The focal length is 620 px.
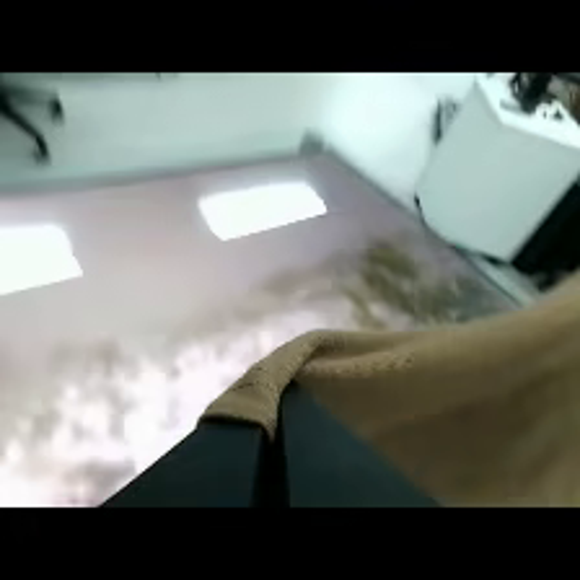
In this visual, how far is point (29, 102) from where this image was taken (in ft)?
7.213

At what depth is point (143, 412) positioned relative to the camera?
0.804 meters

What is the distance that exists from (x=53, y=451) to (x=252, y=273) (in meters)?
0.473

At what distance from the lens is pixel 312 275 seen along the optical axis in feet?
3.692

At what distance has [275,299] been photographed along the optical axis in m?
1.047

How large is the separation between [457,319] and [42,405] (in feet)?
2.478

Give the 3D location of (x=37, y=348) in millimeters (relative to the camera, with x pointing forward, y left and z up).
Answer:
(823, 308, -64)

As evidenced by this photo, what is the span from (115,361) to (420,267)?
0.673m

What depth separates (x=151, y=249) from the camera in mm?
1036

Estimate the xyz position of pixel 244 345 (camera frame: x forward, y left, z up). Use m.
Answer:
(0.948, 0.039, -0.070)

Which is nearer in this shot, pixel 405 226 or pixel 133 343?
pixel 133 343

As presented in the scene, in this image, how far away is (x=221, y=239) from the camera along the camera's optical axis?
3.656ft

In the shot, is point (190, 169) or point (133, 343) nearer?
point (133, 343)

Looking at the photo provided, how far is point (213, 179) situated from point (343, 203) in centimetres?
28.7

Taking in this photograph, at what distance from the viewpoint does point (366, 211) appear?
1.346 m

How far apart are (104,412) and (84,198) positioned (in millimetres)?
445

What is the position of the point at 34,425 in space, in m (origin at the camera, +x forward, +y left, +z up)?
(0.741, 0.281, -0.150)

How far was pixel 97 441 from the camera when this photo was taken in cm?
75.3

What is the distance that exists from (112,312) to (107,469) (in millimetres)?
260

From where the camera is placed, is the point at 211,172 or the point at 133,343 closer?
the point at 133,343

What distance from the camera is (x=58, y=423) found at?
0.753 metres
